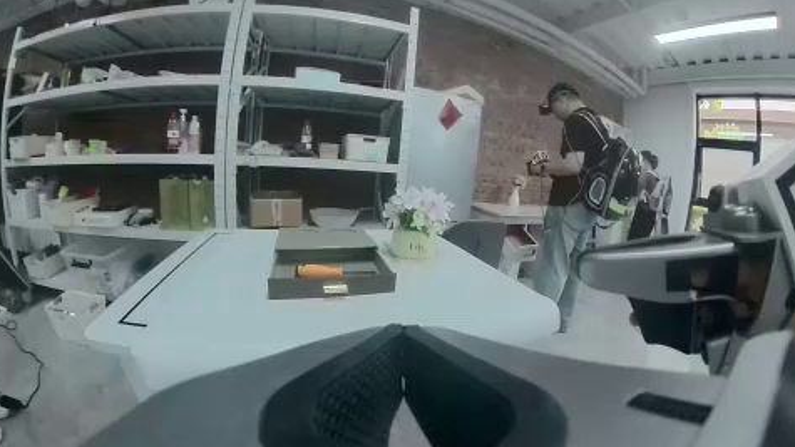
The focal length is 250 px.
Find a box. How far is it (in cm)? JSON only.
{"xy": [273, 210], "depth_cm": 130.2}
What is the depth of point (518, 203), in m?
2.369
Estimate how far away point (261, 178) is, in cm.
178.9
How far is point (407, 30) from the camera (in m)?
1.313
